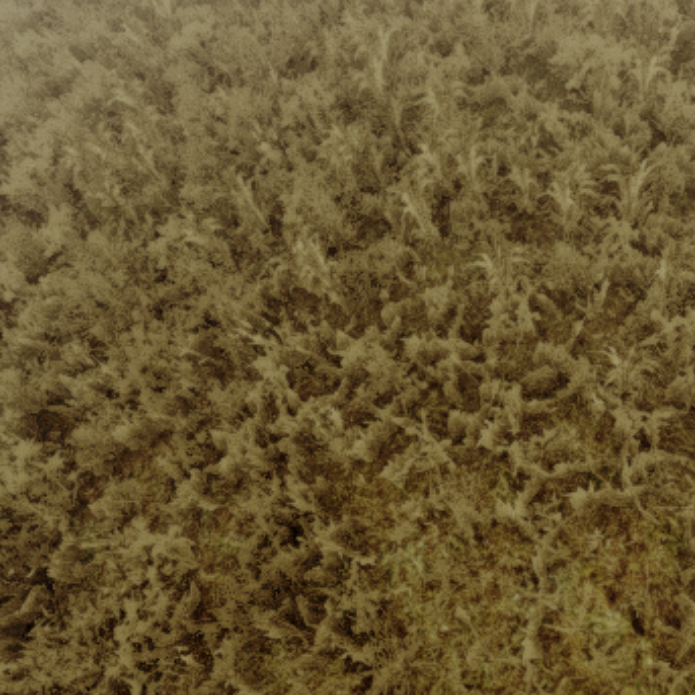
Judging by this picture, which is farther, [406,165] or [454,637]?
[406,165]

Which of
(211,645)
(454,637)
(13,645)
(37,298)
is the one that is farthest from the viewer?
(37,298)

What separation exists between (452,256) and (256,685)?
3.21 meters

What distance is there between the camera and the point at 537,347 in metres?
4.36

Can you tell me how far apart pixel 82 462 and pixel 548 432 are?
348 centimetres

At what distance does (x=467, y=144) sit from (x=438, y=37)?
5.49 ft

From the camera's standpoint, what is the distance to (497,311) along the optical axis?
461 cm

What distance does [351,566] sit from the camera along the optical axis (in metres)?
4.22

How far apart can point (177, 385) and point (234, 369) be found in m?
0.45

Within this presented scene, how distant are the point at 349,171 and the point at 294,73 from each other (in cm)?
184

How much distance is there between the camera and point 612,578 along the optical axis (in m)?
3.97

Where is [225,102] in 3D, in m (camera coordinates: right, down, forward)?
(-1.07, -2.21, 5.68)

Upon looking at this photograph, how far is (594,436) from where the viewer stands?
4294 mm

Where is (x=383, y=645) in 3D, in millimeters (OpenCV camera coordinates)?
(234, 1636, 3935)

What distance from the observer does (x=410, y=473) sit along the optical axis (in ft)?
15.2

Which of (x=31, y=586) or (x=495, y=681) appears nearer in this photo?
(x=495, y=681)

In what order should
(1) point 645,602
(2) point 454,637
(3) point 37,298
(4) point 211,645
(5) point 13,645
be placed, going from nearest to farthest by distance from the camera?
1. (1) point 645,602
2. (2) point 454,637
3. (4) point 211,645
4. (5) point 13,645
5. (3) point 37,298

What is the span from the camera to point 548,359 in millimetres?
4475

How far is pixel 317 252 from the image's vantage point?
4.62 meters

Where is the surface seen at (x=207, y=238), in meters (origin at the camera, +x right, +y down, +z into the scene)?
(-1.15, -0.95, 5.52)

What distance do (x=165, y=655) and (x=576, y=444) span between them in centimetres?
292

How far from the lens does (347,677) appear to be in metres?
4.04
